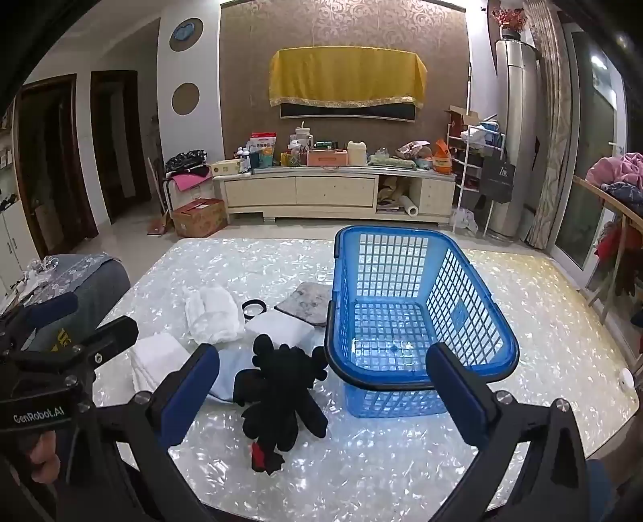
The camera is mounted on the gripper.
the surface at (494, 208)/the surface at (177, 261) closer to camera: The surface at (177, 261).
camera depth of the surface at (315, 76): 137.5 cm.
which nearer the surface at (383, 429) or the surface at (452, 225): The surface at (383, 429).
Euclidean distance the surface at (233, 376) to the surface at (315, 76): 190.8 cm.
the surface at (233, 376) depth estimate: 29.7 cm.
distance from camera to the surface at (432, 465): 18.9 cm.
